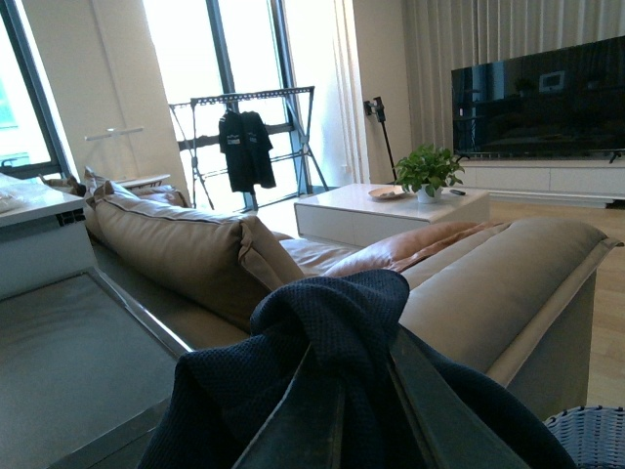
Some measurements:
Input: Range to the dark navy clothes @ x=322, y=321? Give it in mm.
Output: 77 mm
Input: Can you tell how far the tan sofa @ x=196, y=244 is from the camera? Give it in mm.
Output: 695 mm
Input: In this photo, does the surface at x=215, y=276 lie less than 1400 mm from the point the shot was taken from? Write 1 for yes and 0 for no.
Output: 1
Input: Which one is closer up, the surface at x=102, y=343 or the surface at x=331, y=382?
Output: the surface at x=331, y=382
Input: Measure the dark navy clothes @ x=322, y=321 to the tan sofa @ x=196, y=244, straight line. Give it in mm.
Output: 652 mm
